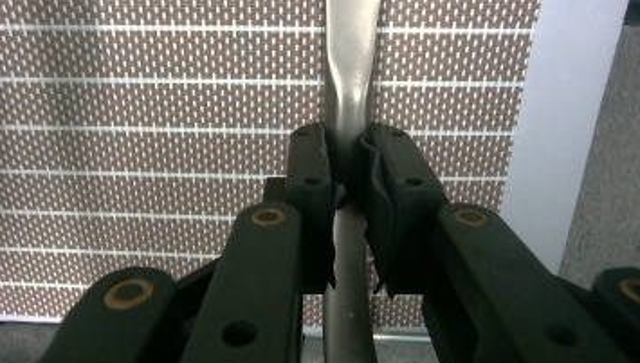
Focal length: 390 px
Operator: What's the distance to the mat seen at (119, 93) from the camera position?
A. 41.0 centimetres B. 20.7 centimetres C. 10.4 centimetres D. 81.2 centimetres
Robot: C
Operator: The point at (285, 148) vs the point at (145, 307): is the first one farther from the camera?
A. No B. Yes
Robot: B
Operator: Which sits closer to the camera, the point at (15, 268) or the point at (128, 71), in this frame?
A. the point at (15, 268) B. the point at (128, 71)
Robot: B
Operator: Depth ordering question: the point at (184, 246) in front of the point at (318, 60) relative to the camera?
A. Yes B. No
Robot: B
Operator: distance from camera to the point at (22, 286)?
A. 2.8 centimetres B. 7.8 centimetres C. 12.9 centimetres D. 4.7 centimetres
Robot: C
